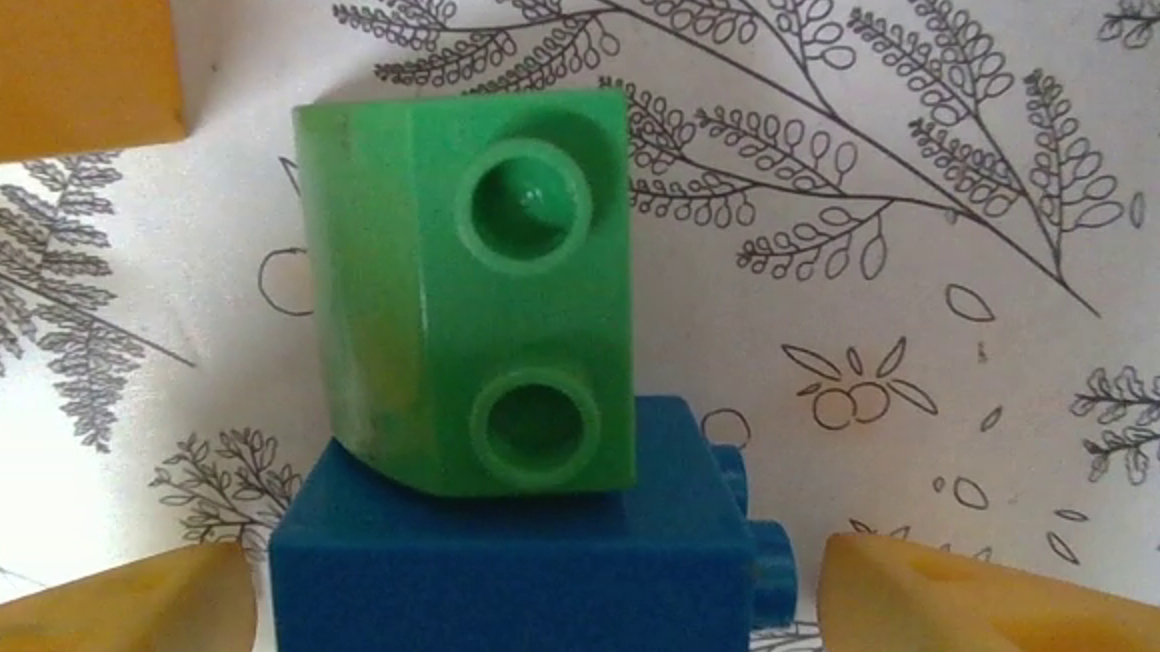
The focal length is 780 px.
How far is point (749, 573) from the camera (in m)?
0.061
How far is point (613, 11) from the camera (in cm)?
8.1
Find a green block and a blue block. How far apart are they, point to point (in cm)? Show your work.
Green block: at (467, 219), depth ~ 5.3 cm
Blue block: at (551, 629), depth ~ 6.1 cm
Offset across the image ~ 3.2 cm
Depth offset = 6.1 - 5.3 = 0.8 cm
Distance = sqrt(offset across the image**2 + depth offset**2) = sqrt(3.2**2 + 0.8**2) = 3.3 cm
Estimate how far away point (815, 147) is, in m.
0.084
